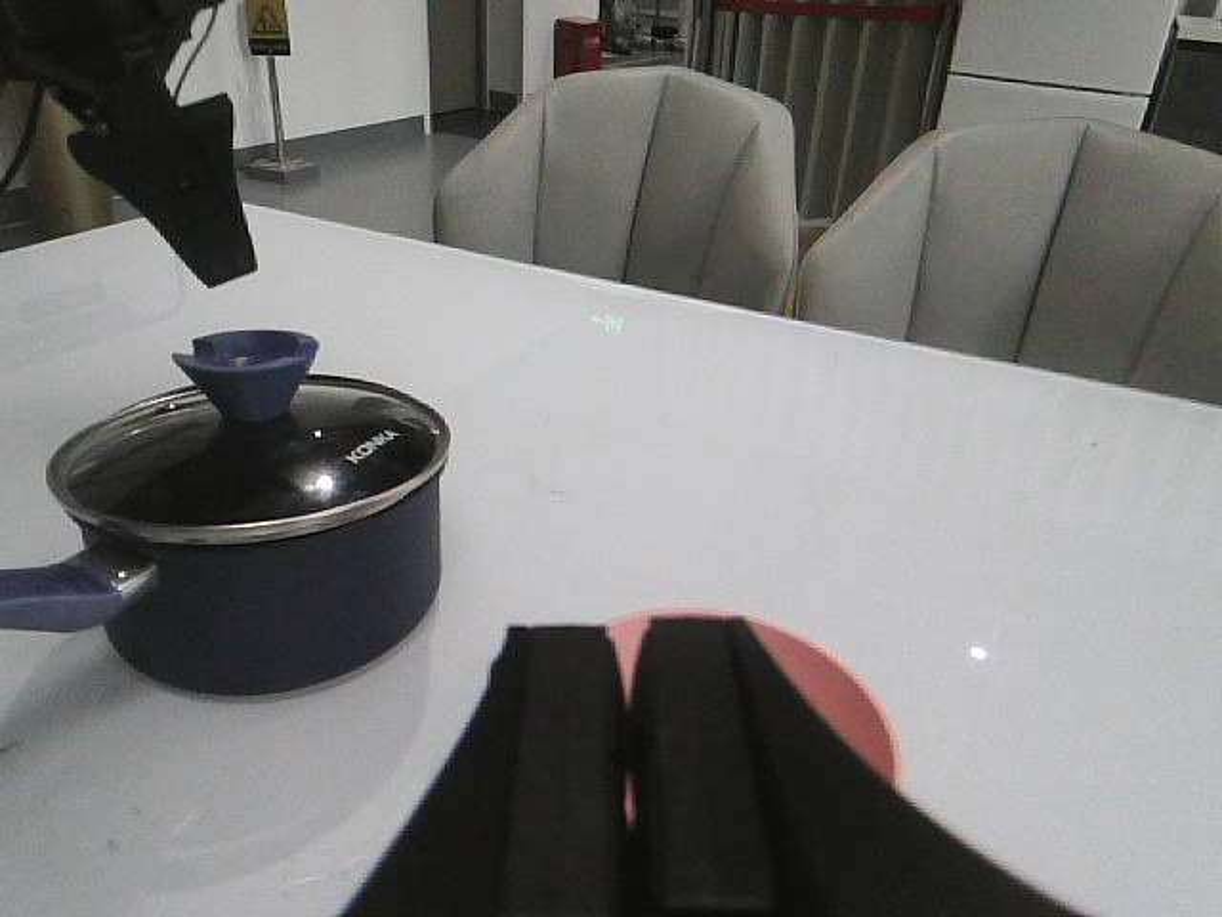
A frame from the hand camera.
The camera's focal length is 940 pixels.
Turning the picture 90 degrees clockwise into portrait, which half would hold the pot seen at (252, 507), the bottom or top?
top
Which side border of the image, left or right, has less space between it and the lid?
left
